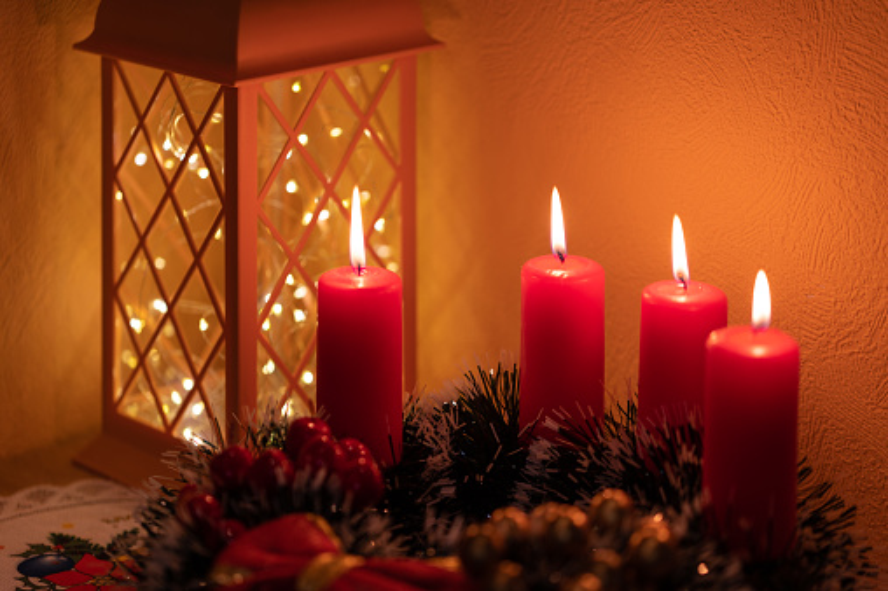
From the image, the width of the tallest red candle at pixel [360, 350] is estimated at 0.042 meters.
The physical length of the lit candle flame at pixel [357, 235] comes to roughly 0.046 meters.
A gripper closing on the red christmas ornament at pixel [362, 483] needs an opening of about 0.024 meters.
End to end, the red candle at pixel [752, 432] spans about 0.131 meters.
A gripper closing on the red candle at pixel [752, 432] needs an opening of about 0.043 meters.
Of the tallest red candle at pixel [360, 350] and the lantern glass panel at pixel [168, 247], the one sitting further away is the lantern glass panel.
